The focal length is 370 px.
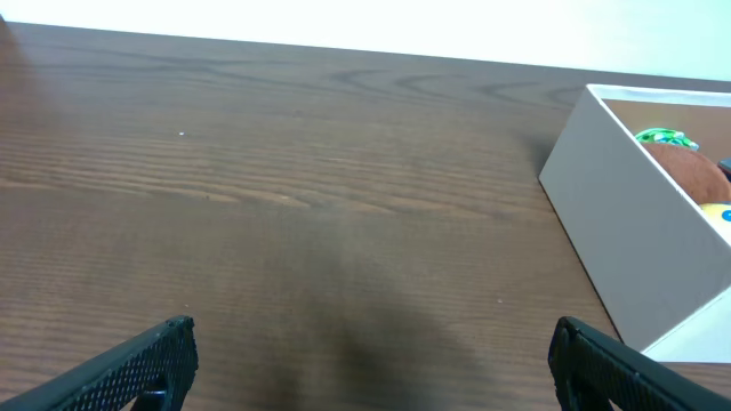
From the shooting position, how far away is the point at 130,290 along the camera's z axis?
0.25 metres

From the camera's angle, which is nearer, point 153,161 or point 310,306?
point 310,306

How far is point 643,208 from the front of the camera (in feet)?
0.77

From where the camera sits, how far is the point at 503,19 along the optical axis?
1.781 ft

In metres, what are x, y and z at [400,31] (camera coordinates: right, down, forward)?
(0.048, -0.263, 0.556)

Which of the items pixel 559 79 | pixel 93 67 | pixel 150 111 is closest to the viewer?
pixel 150 111

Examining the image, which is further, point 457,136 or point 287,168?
point 457,136

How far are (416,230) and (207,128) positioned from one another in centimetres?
24.9

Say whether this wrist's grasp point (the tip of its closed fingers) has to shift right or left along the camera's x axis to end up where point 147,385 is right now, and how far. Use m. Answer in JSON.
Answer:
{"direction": "left", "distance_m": 0.046}

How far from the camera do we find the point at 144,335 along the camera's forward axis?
3.16 inches

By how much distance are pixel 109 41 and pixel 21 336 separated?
0.47 m

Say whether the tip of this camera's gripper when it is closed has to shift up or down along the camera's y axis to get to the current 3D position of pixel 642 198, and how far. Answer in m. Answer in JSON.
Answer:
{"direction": "up", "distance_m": 0.039}

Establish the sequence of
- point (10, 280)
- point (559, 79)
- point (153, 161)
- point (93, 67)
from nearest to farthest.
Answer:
point (10, 280), point (153, 161), point (93, 67), point (559, 79)

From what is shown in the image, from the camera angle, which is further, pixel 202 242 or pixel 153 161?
pixel 153 161

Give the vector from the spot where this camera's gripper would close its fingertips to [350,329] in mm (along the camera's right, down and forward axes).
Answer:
(-11, 47, 148)

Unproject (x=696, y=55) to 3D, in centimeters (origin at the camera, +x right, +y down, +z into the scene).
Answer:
(51.1, -23.5, 57.3)

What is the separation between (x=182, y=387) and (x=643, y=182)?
270 millimetres

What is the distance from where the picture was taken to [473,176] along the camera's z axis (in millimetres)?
368

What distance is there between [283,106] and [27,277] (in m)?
0.28

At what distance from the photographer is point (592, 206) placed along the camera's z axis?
0.28 m

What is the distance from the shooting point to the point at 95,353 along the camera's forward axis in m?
0.22

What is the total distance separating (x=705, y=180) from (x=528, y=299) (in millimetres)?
141

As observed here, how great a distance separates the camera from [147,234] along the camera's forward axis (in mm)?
286

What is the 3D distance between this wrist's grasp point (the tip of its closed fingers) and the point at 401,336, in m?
0.16

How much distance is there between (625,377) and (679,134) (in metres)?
0.35

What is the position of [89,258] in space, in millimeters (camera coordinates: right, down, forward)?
(-202, 38, 266)

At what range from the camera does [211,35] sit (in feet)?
1.85
